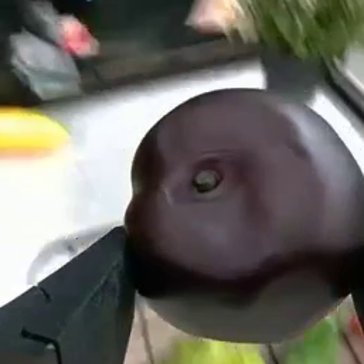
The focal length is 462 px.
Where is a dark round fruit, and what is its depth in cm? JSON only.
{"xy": [245, 211], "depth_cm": 9.1}
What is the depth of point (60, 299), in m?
0.07
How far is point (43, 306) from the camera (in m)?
0.07
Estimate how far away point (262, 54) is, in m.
0.48
